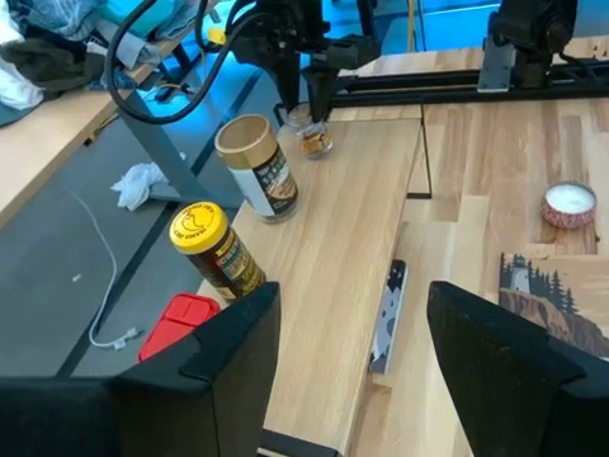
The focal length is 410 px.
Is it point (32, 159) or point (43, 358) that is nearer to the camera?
point (32, 159)

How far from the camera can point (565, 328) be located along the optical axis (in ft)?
1.429

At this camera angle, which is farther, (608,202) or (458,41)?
(458,41)

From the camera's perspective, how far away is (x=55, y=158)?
930 mm

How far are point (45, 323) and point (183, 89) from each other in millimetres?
1527

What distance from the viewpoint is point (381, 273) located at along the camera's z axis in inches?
15.30

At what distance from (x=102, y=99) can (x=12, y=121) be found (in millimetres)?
280

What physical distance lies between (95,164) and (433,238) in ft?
7.430

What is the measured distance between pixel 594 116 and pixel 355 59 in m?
0.469

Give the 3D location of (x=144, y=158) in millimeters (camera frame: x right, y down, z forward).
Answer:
(-862, -379, 2230)

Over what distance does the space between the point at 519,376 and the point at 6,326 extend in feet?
6.900

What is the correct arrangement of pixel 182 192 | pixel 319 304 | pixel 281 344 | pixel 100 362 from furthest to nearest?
1. pixel 182 192
2. pixel 100 362
3. pixel 319 304
4. pixel 281 344

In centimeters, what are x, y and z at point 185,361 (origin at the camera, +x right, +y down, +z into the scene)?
(-1.9, 2.1, 6.5)

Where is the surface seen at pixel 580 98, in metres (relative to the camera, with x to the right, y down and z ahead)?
(0.455, -0.214, 0.660)

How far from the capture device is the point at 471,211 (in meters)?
0.581

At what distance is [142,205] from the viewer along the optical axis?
197.1 centimetres

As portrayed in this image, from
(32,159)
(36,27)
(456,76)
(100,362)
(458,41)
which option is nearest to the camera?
(456,76)

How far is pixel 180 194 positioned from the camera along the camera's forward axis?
1.803m

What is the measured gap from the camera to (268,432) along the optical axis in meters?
0.292

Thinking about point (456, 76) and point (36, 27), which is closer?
point (456, 76)

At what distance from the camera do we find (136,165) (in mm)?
2080

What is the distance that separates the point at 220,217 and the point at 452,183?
1.349ft

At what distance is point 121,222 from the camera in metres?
1.932
